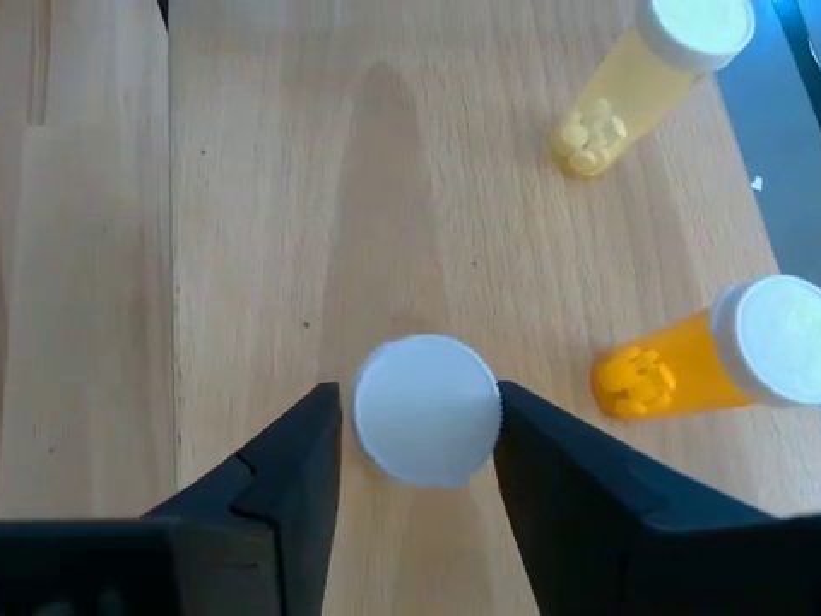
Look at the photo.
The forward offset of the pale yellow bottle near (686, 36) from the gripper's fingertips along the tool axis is 4.8 centimeters.
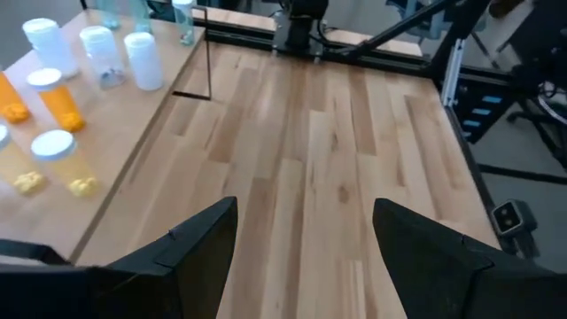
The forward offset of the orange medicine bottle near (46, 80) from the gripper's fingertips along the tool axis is 16.8 centimeters.
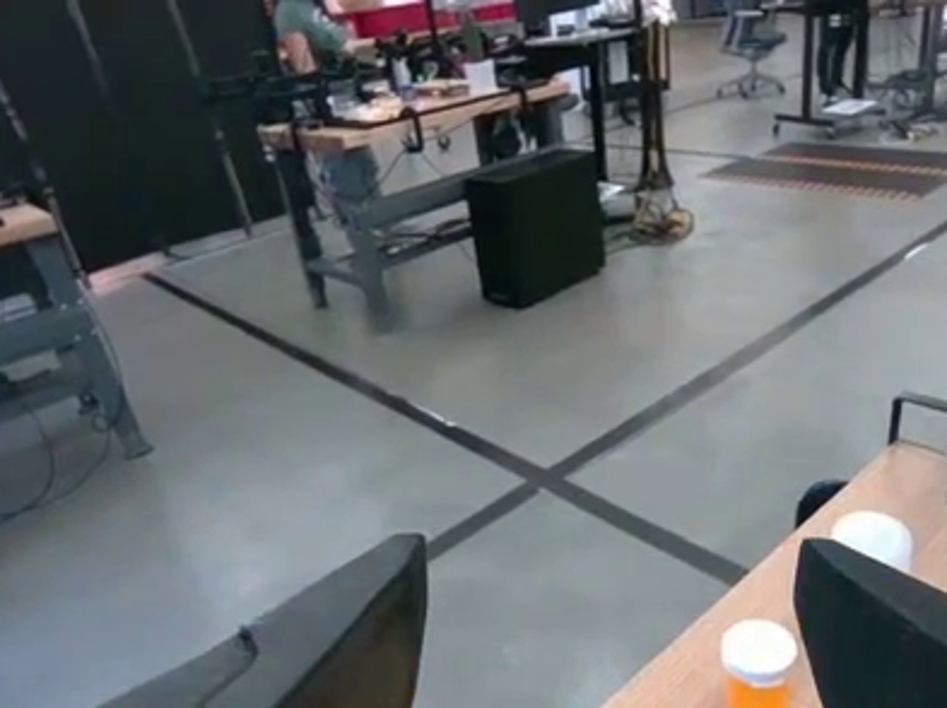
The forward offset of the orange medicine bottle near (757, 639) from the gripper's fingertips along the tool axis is 14.6 centimeters.
